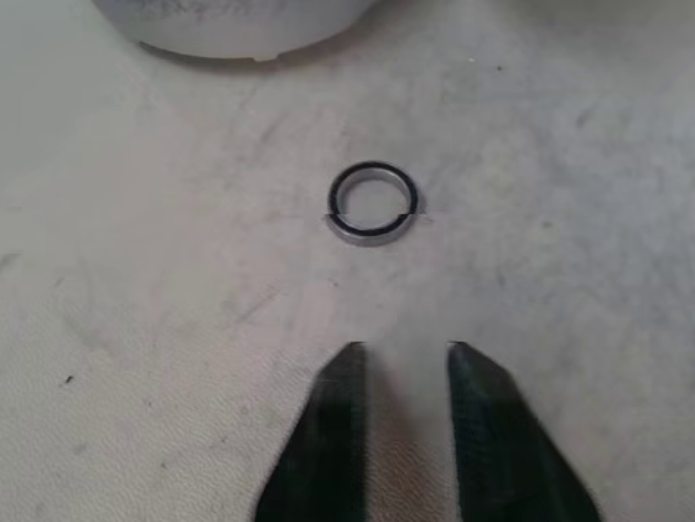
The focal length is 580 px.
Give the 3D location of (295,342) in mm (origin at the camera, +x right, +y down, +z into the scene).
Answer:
(-10, 15, 109)

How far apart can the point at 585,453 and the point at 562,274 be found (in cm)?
3.3

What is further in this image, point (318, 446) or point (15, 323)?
point (15, 323)

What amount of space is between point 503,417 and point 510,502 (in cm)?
1.3

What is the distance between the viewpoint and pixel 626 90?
0.133 meters

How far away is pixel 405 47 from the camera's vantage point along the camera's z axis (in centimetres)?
13.9

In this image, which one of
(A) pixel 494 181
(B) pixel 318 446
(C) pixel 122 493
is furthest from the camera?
(A) pixel 494 181

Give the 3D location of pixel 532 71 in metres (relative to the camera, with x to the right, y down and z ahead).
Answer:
(0.043, -0.044, 0.136)

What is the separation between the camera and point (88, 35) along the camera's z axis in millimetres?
143

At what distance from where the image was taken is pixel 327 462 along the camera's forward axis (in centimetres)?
7.2

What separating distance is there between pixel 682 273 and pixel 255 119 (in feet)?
0.308

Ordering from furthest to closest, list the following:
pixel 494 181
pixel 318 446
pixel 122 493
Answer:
pixel 494 181 > pixel 122 493 > pixel 318 446

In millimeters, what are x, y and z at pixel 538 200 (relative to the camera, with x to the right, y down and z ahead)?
(39, -13, 120)

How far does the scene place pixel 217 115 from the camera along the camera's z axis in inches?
5.17

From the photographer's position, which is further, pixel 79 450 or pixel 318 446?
pixel 79 450

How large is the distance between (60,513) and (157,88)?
9.2 centimetres

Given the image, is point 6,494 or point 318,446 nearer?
point 318,446

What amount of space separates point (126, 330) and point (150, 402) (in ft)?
0.050

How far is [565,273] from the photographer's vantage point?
0.112 m

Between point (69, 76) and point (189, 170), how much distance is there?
0.139 ft

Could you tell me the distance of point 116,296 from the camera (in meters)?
0.113

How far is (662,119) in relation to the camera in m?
0.129

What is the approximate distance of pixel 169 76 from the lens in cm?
13.8
